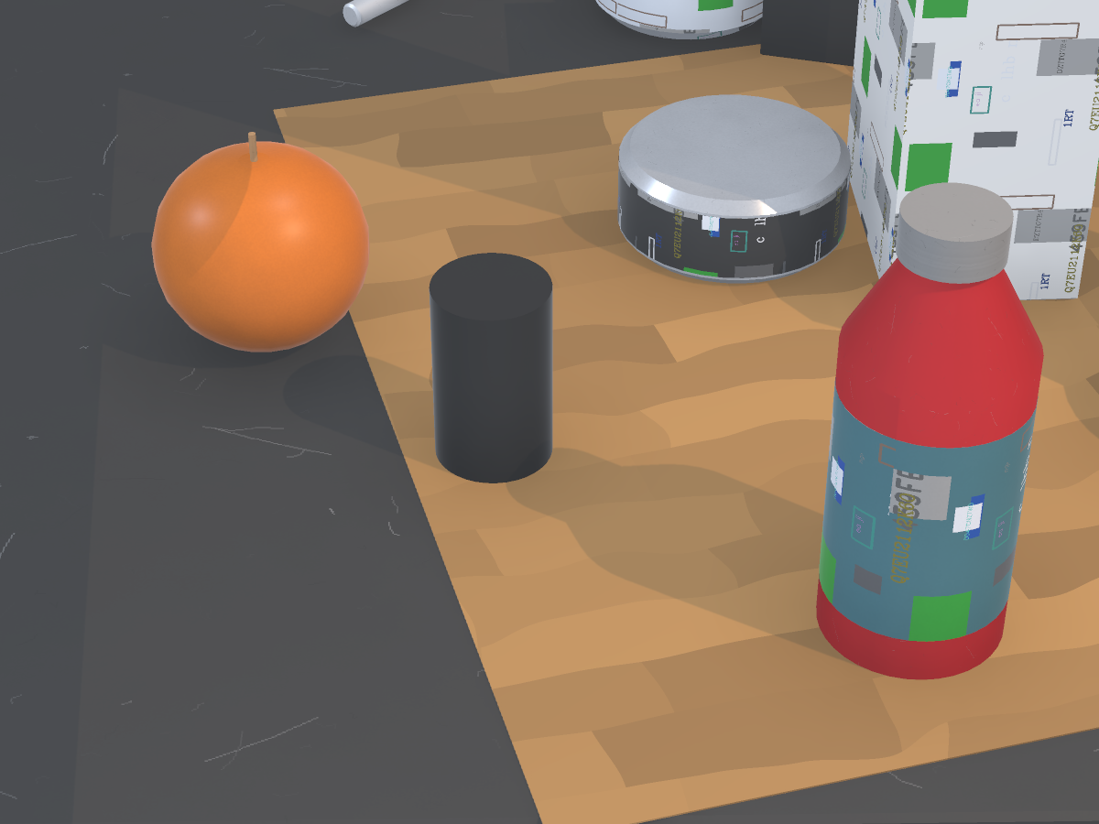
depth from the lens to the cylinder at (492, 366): 74.8 cm
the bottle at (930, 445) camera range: 65.0 cm
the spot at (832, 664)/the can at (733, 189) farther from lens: the can at (733, 189)
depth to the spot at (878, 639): 69.5 cm
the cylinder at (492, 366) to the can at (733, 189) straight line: 15.0 cm
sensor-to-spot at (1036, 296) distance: 85.8 cm
